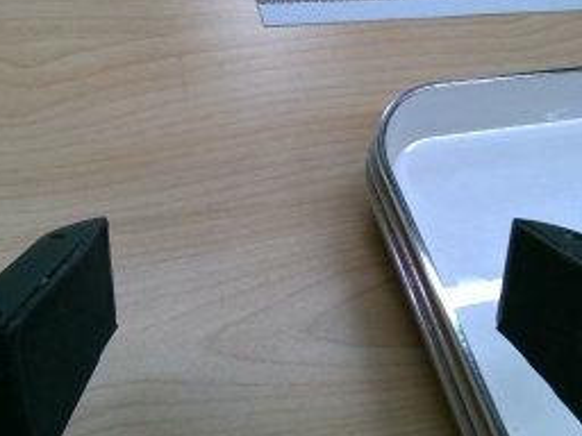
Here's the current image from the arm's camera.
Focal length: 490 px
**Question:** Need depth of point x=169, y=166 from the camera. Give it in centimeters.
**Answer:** 16.2 centimeters

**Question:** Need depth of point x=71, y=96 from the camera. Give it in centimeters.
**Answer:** 17.3 centimeters

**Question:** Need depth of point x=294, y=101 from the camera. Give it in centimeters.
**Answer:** 18.6 centimeters

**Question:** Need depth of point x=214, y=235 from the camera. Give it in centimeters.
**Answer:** 15.2 centimeters

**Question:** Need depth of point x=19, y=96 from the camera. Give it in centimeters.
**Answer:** 17.0 centimeters

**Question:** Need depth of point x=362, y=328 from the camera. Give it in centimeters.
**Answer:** 14.3 centimeters

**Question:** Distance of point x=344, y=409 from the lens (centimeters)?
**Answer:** 13.0 centimeters

